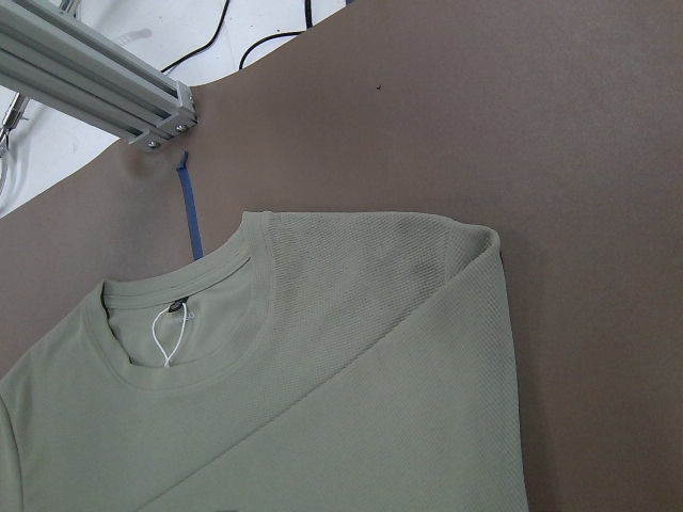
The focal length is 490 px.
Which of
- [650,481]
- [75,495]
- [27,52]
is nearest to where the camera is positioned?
[650,481]

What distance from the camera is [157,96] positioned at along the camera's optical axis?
38.3 centimetres

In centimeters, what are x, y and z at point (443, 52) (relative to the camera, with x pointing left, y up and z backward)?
(-6.9, 13.9, -34.0)

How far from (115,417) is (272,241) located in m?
0.209

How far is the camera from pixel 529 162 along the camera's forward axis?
303 millimetres

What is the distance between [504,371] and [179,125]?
0.321m

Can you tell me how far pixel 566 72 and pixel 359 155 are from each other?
14.2 centimetres

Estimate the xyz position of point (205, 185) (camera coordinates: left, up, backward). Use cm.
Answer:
(11.6, 5.9, -41.8)

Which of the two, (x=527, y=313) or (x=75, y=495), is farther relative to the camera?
(x=75, y=495)

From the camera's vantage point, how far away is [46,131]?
71.8 centimetres

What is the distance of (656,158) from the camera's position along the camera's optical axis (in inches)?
10.73

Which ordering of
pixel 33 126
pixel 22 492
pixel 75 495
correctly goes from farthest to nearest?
pixel 33 126 → pixel 22 492 → pixel 75 495

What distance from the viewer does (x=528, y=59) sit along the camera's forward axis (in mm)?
313

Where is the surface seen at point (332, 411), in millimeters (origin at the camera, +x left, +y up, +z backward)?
(7, -105, -329)

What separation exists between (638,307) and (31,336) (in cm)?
52.3

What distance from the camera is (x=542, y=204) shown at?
0.296 meters

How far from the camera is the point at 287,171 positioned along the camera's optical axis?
383 millimetres

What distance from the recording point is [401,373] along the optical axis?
0.312 m

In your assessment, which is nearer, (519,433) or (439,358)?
(519,433)

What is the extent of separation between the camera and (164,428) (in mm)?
394

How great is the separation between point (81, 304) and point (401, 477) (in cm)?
33.2

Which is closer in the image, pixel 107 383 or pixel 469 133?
pixel 469 133

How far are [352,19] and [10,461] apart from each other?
0.509m
